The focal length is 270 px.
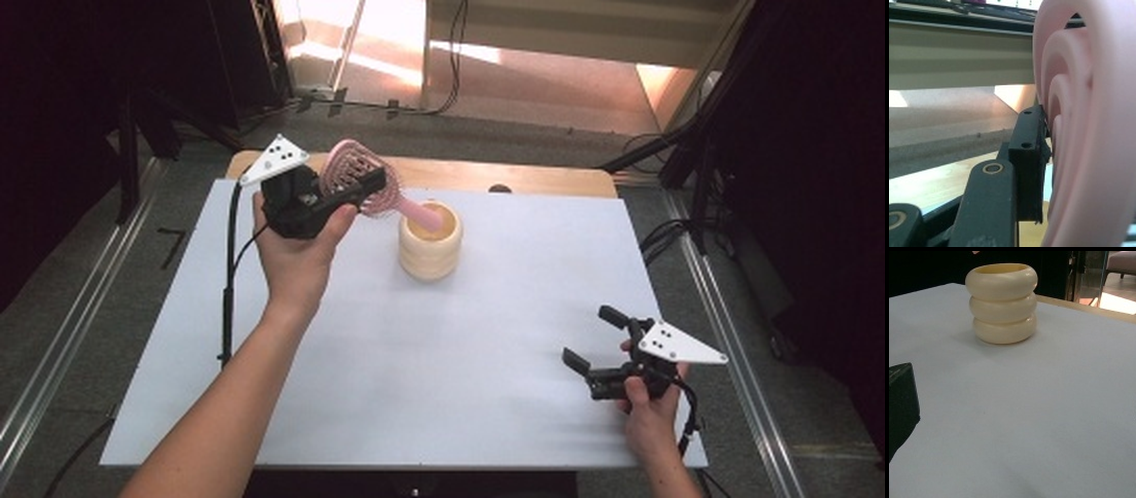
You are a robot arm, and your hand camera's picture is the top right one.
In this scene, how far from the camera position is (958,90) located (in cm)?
239.7

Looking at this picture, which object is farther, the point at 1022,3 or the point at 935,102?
the point at 935,102

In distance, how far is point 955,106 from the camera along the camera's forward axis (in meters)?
2.142

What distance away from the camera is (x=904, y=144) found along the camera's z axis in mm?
1641

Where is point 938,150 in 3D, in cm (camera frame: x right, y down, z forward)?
(-42.5, 15.7, 163.3)

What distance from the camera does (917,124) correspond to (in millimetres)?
1837

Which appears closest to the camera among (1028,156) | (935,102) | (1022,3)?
(1028,156)

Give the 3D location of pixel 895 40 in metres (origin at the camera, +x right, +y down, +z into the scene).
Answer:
(-0.552, -0.399, 1.367)

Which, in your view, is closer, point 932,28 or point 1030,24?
point 1030,24

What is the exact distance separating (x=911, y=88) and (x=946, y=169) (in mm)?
1142

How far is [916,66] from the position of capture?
1.478m

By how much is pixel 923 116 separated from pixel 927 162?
0.512 m

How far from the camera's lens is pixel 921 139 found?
1702 millimetres

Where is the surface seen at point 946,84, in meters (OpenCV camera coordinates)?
(-0.373, -0.227, 1.614)

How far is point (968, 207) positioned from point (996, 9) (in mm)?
1804

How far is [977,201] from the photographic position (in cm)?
6.5

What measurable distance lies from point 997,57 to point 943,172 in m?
1.305

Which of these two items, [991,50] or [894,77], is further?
[991,50]

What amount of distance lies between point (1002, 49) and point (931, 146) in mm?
732

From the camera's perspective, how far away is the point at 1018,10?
5.948 ft

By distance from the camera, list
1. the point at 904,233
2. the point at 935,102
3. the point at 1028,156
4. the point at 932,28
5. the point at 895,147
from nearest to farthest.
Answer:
1. the point at 904,233
2. the point at 1028,156
3. the point at 932,28
4. the point at 895,147
5. the point at 935,102

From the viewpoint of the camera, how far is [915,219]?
6.4 centimetres

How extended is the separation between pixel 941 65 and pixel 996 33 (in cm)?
36.9
